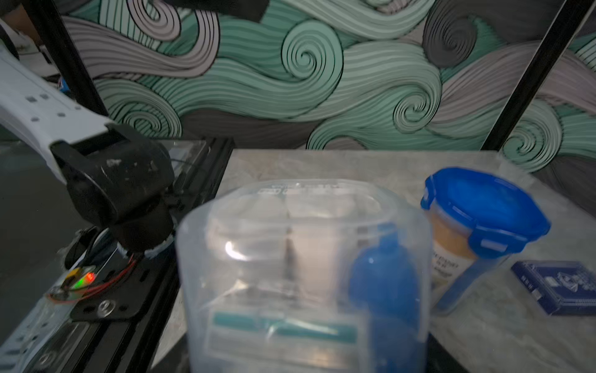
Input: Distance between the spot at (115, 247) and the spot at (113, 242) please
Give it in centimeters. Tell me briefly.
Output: The spot at (115, 247) and the spot at (113, 242) are 1 centimeter apart.
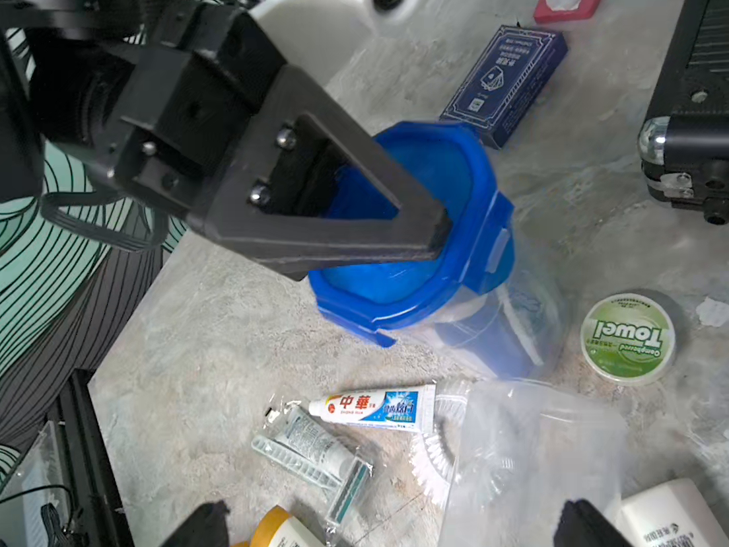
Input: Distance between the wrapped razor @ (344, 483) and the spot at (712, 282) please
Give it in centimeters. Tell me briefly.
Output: The wrapped razor @ (344, 483) and the spot at (712, 282) are 24 centimeters apart.
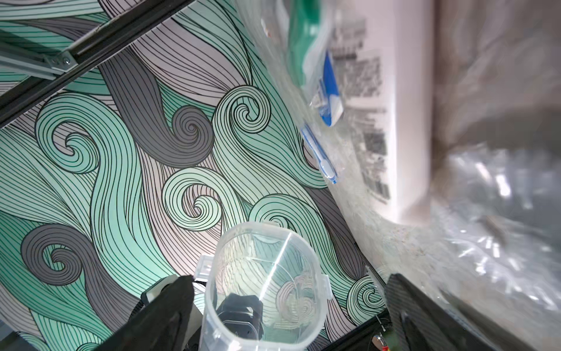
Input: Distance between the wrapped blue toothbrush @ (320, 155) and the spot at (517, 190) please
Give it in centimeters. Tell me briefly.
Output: The wrapped blue toothbrush @ (320, 155) and the spot at (517, 190) are 27 centimeters apart.
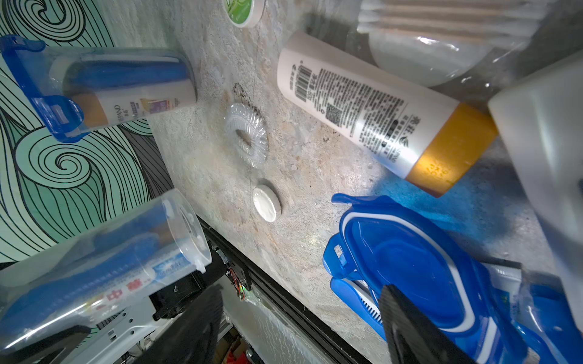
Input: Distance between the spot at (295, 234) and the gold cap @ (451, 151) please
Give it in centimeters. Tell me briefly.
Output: The spot at (295, 234) and the gold cap @ (451, 151) are 18 centimeters apart.
